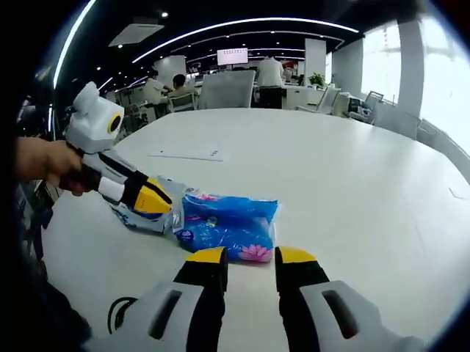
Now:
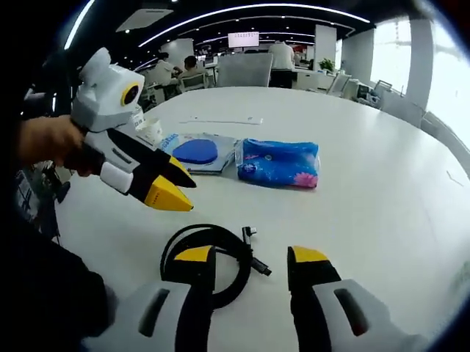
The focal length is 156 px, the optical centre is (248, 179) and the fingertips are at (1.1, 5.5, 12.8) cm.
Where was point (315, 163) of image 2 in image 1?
[270, 228]
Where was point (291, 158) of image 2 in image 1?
[239, 222]
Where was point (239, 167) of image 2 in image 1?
[176, 234]
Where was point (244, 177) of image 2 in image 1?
[184, 246]
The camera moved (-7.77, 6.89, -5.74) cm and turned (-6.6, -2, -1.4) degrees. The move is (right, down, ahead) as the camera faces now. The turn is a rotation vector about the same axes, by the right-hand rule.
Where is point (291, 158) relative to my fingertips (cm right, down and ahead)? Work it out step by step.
Match in image 1: (239, 222)
Lens distortion: small
With the camera's turn undone = (239, 222) rotated by (6.6, 2, 1.4) degrees = (244, 203)
Parallax in x = 244 − 291 = -47 px
Pixels from centre = 244 − 248 = -4 px
Depth = (focal length × move right − pixels from centre × move ahead) / parallax = (156 × (-7.77) − (-4) × (-5.74)) / (-47) = (-1212.12 − 22.96) / (-47) = -1235.08 / (-47) = 26.3 cm
Right of the camera ≈ 7.5 cm
Down from the camera ≈ -3.8 cm
Offset = (right, down, depth) − fingertips = (7.5, -3.8, 26.3) − (1.1, 5.5, 12.8) = (6.4, -9.3, 13.5) cm
If I closed now, would that point be between the fingertips? no
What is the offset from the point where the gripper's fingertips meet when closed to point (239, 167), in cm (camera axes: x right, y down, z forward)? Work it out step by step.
Match in image 1: (176, 234)
Lens distortion: too large to triangulate
Estimated depth ≈ 25.9 cm
Right of the camera = (x − centre x) × depth / focal length = (239 − 248) × 25.9 / 156 = -1.5 cm
Down from the camera = (y − centre y) × depth / focal length = (167 − 179) × 25.9 / 156 = -2.0 cm
Offset = (right, down, depth) − fingertips = (-1.5, -2.0, 25.9) − (1.1, 5.5, 12.8) = (-2.6, -7.5, 13.1) cm
If I closed now, would that point be between the fingertips? no
